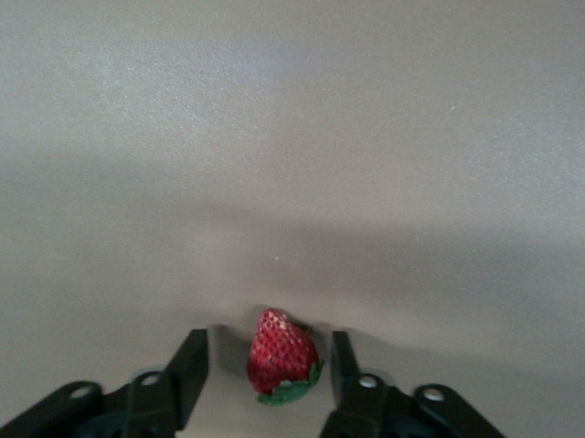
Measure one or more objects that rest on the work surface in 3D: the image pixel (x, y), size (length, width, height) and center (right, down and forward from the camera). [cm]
1. red strawberry: [283, 364]; [3.3, 2.9, 2.3]; [-0.5, 5.7, 15.2] cm

